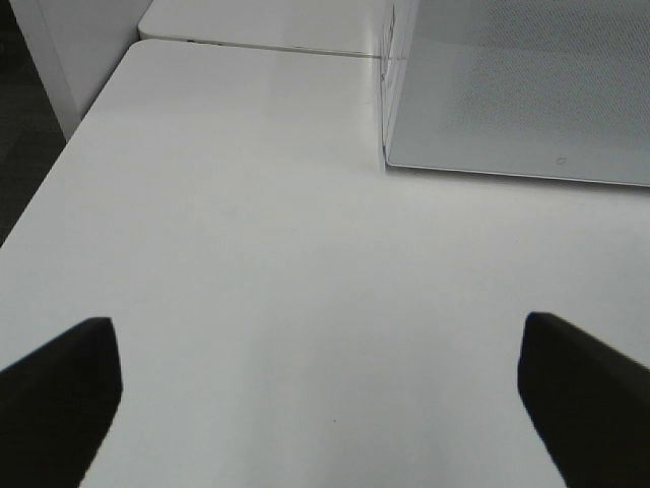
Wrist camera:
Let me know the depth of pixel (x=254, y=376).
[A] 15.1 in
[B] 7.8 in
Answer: [A] 15.1 in
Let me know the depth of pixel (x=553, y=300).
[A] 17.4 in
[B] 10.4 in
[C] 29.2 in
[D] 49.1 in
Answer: [A] 17.4 in
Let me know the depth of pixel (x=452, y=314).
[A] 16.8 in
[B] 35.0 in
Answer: [A] 16.8 in
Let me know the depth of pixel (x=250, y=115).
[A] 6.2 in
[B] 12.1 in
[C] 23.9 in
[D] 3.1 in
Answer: [C] 23.9 in
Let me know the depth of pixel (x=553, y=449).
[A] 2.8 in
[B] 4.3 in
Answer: [B] 4.3 in
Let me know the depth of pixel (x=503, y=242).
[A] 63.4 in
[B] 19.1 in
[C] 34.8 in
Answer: [B] 19.1 in
